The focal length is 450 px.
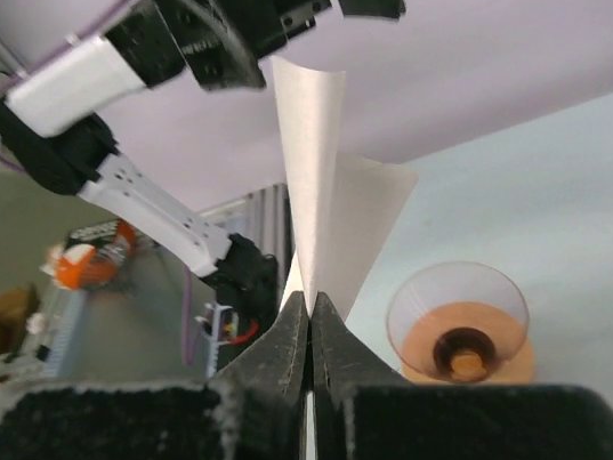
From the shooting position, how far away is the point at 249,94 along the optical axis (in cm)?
80.3

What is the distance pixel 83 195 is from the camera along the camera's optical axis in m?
0.542

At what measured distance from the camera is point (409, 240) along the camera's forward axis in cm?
71.8

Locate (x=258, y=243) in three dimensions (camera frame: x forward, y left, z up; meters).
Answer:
(0.848, 0.090, -0.026)

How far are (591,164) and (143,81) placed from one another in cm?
64.7

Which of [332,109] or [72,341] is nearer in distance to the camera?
[332,109]

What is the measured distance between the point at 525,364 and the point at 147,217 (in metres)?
0.461

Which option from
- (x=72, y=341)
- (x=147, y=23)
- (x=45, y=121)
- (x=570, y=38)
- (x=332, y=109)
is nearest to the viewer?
(x=332, y=109)

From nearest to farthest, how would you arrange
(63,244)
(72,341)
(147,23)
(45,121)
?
1. (147,23)
2. (45,121)
3. (72,341)
4. (63,244)

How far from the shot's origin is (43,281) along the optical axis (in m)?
1.327

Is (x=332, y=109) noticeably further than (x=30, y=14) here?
No

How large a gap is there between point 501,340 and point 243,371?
0.387 meters

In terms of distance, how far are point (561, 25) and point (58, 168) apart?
77.6 centimetres

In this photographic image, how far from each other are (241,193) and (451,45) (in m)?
0.495

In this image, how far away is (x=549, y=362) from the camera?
0.510 metres

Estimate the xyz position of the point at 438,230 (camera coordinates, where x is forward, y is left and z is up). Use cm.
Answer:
(70.7, -21.1, 0.0)

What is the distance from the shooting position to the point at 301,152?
5.12 inches

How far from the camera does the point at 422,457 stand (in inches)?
1.18

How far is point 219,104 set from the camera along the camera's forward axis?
818 mm

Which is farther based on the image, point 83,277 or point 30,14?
point 83,277

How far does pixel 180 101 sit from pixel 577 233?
67.7 cm

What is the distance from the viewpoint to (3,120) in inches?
18.47

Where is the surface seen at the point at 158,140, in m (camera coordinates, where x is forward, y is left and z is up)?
(0.865, 0.284, 0.170)
